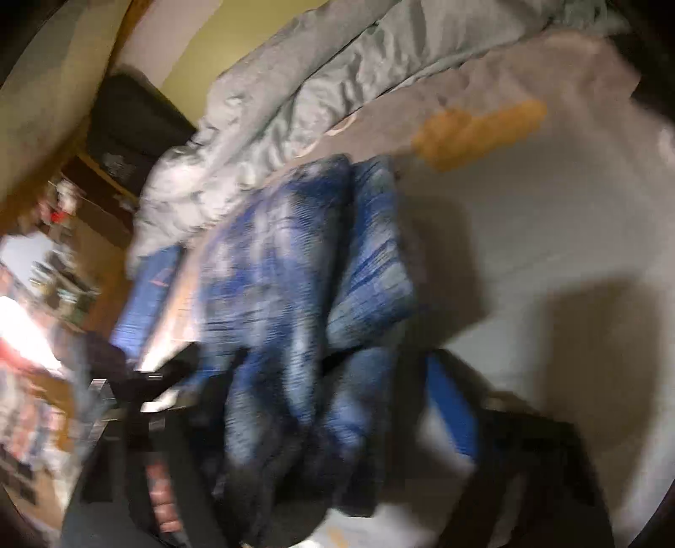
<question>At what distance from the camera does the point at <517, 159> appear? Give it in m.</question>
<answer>0.134 m</answer>
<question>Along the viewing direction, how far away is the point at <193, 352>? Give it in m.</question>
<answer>0.152 m</answer>
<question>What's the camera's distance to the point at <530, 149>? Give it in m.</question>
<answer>0.128 m</answer>
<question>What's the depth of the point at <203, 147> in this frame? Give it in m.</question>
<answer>0.516 m</answer>
